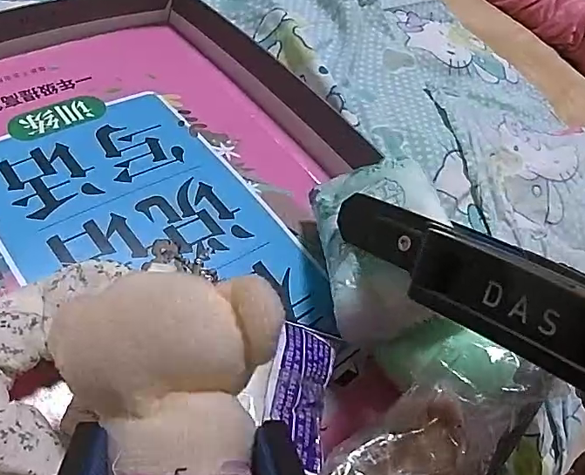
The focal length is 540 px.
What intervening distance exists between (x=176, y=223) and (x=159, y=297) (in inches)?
4.18

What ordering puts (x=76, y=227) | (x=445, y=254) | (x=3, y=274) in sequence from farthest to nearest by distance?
(x=76, y=227) → (x=3, y=274) → (x=445, y=254)

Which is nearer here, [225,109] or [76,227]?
[76,227]

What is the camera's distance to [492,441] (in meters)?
0.171

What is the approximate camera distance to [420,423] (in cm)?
14.9

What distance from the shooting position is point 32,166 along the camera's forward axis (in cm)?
21.4

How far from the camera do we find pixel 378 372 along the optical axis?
0.213 meters

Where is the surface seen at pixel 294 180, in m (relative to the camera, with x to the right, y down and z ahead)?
(0.001, -0.028, 0.266)

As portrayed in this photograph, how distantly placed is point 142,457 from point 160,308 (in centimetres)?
3.3

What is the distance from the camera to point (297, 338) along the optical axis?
0.589 feet

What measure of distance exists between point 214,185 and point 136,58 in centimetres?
10.2

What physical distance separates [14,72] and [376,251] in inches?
8.00

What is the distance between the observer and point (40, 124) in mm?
231

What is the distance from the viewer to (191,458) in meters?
0.104

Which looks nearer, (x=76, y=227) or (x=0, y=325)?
(x=0, y=325)

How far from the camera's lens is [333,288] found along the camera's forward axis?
0.201 metres

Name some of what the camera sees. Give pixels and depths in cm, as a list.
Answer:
- pink-and-blue book (51, 179): 21.3 cm
- small teddy bear (164, 389): 11.2 cm
- shallow open box (242, 75): 29.6 cm

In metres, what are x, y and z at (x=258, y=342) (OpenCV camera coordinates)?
(-0.008, 0.024, 0.122)
